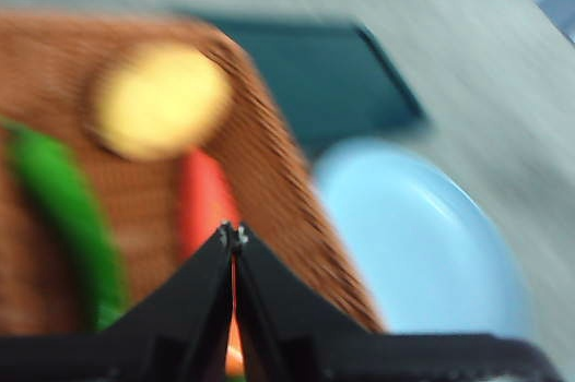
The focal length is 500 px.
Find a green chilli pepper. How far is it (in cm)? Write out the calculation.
Position in the image: (44, 165)
Edges: (53, 223), (97, 202)
Apparent size = sqrt((97 - 53)**2 + (223 - 202)**2) = 49 px
True size ~ 2.4 cm
Depth = focal length * true size / apparent size = 500 * 2.4 / 49 = 24.5 cm
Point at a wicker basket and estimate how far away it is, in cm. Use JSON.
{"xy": [24, 67], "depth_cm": 30.6}
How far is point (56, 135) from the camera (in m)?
0.313
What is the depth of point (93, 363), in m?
0.053
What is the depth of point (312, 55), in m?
0.505
